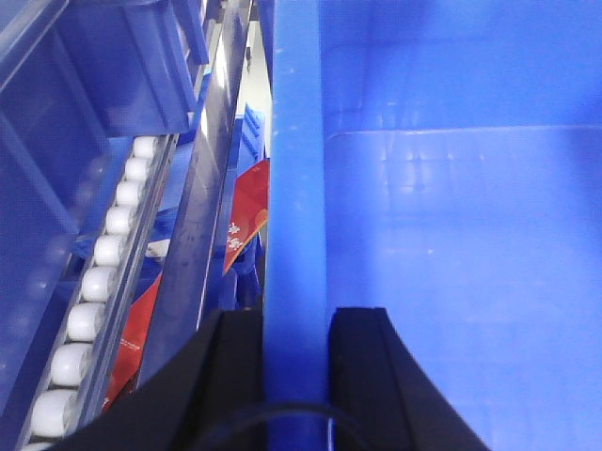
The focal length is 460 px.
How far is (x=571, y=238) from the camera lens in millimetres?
287

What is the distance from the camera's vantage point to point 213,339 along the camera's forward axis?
0.10m

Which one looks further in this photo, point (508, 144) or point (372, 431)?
point (508, 144)

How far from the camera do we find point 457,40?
0.864ft

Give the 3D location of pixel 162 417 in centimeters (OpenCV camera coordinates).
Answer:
(-2.0, 3.3, 7.2)

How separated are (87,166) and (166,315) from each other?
0.18 m

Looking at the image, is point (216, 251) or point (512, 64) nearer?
point (512, 64)

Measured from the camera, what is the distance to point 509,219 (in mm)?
295

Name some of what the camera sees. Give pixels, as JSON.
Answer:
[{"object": "red packet", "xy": [246, 211]}]

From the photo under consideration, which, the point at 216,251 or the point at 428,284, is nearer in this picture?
the point at 428,284

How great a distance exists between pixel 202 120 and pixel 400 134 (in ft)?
0.90

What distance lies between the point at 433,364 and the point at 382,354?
184 millimetres

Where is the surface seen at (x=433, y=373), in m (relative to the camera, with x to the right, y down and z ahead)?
(0.077, 0.092, 0.255)

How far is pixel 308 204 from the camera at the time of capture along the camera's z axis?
14.2 centimetres

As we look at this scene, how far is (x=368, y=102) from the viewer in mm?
305

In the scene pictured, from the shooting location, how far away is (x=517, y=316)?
26.9 cm

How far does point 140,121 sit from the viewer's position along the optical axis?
50.4 centimetres

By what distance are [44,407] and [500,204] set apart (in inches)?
13.76
